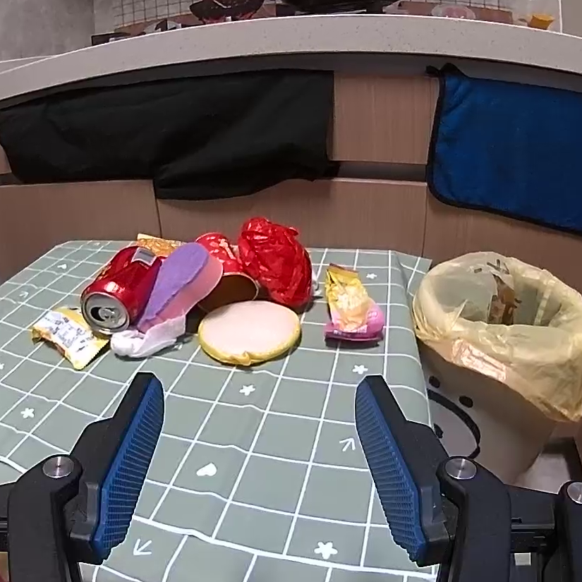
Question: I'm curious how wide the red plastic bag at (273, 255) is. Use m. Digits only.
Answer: 0.070

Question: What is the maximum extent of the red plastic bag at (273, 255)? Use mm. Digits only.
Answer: 111

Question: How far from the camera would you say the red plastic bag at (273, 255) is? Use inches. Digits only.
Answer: 18.6

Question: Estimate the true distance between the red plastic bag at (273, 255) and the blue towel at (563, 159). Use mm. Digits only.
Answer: 444

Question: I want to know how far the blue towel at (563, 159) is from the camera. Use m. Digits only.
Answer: 0.495

